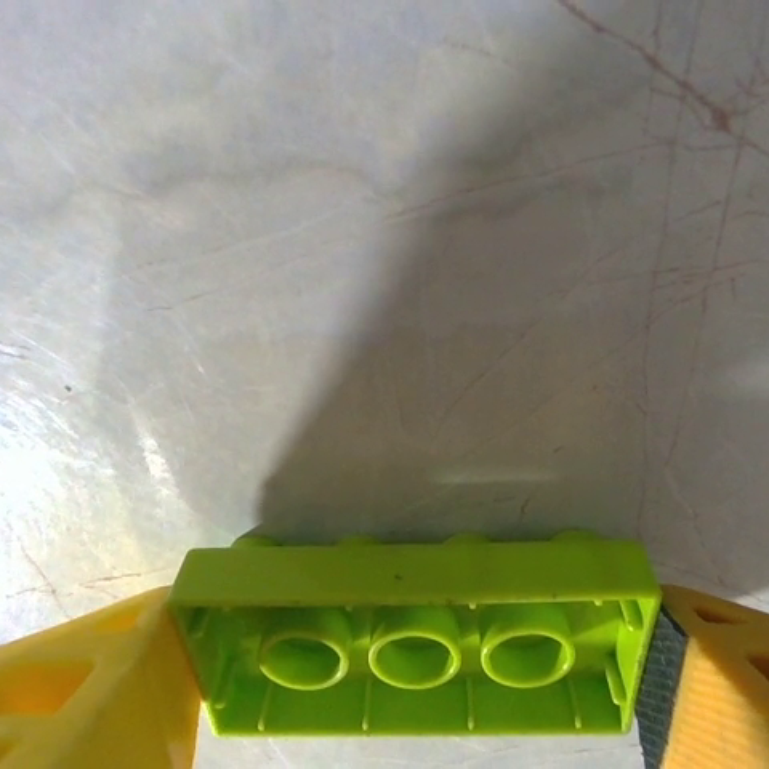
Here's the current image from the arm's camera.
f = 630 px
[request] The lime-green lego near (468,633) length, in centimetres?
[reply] 6.1 centimetres.
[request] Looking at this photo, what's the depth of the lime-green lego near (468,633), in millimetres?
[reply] 89 millimetres.
